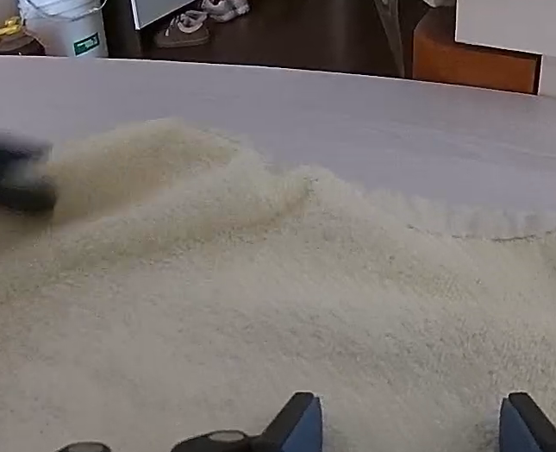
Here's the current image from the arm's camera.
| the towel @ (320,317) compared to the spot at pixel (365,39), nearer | The towel @ (320,317) |
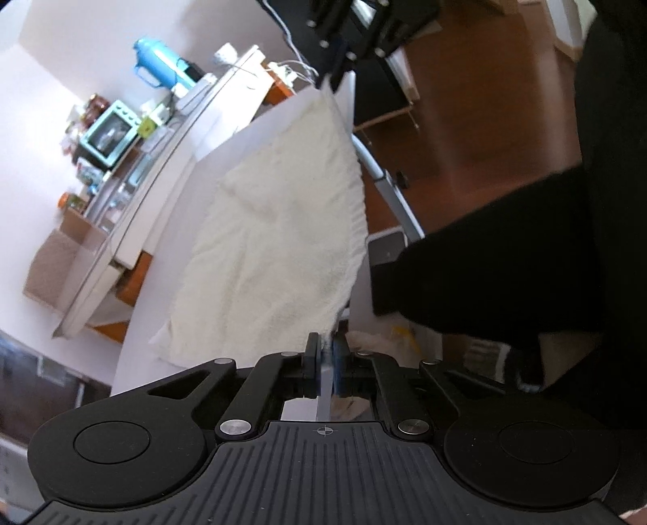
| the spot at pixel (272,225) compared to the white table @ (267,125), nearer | The spot at pixel (272,225) |
